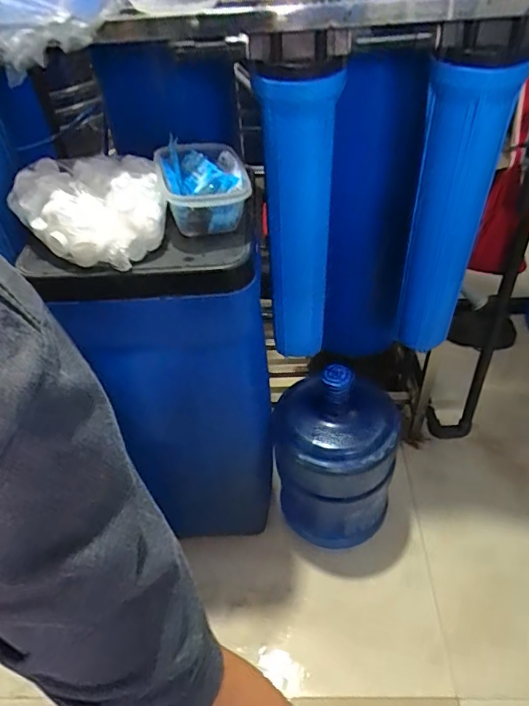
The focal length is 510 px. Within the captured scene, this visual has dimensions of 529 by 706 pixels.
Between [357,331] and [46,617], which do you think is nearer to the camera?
[46,617]

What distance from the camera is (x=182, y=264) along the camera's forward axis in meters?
0.675

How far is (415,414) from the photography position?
1.330 meters

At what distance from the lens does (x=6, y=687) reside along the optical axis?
951 mm

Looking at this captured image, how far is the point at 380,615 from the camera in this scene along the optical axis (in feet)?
3.434

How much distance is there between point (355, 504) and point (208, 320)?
0.536 meters

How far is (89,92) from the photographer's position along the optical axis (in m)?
1.538

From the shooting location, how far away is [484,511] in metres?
1.270

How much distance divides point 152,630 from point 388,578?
1.006m

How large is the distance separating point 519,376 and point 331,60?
116.6cm

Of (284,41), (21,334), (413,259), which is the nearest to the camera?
(21,334)

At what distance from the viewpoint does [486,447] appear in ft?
4.420

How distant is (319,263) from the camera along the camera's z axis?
89.7cm

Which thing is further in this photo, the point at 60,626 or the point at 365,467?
the point at 365,467

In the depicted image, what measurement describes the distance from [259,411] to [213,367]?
0.257 metres

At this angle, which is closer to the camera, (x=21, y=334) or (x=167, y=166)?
(x=21, y=334)

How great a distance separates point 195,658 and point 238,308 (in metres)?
0.516

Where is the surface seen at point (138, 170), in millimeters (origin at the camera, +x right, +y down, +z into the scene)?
(-173, -252, 697)

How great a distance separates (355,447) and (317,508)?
0.592 feet

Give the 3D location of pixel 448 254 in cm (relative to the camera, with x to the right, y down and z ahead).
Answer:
(41.9, -22.3, 115.1)

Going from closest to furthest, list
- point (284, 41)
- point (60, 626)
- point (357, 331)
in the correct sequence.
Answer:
1. point (60, 626)
2. point (284, 41)
3. point (357, 331)

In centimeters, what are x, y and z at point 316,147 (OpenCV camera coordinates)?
(7.1, -28.1, 69.2)

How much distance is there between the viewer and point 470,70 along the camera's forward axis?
647 millimetres
